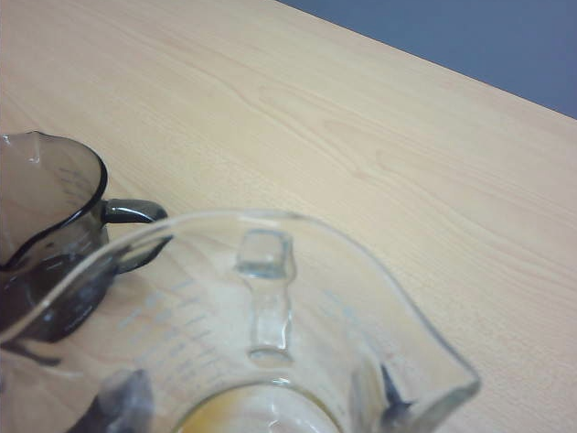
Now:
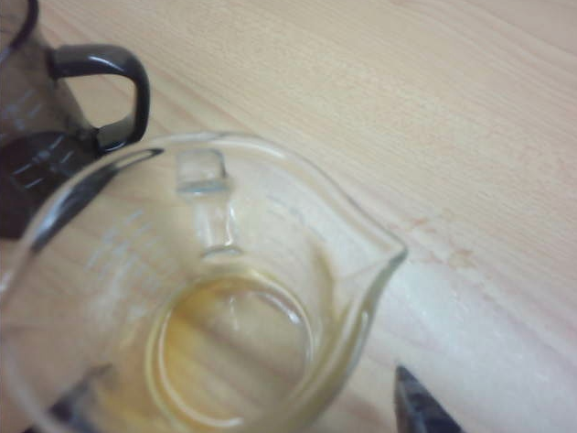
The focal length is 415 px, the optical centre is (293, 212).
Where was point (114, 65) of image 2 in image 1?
[148, 216]
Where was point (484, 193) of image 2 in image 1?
[417, 335]
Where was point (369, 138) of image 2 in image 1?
[331, 281]
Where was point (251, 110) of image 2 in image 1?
[239, 249]
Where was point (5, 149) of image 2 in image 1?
[55, 273]
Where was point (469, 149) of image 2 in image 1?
[407, 298]
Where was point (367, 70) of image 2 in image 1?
[331, 225]
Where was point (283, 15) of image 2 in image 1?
[269, 175]
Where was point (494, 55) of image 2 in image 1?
[428, 224]
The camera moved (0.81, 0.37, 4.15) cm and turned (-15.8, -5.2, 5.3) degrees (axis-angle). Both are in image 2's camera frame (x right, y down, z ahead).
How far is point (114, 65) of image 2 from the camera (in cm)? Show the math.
In image 1: (148, 216)
Lens distortion: small
Without the rotation = (148, 216) rotated by (15.8, 5.2, -5.3) degrees = (181, 112)
Parallax in x = 181 − 114 = 67 px
Pixels from centre = 181 − 293 = -112 px
Depth = (focal length × move right − pixels from centre × move ahead) / parallax = (415 × 0.81 − (-112) × 4.15) / 67 = (336.15 − (-464.8)) / 67 = 800.95 / 67 = 12.0 cm
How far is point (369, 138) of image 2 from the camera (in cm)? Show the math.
In image 1: (331, 281)
Lens distortion: small
Without the rotation = (331, 281) rotated by (15.8, 5.2, -5.3) degrees = (370, 160)
Parallax in y = 160 − 138 = 22 px
Pixels from centre = 160 − 212 = -52 px
Depth = (focal length × move down − pixels from centre × move ahead) / parallax = (415 × 0.37 − (-52) × 4.15) / 22 = (153.55 − (-215.8)) / 22 = 369.35 / 22 = 16.8 cm
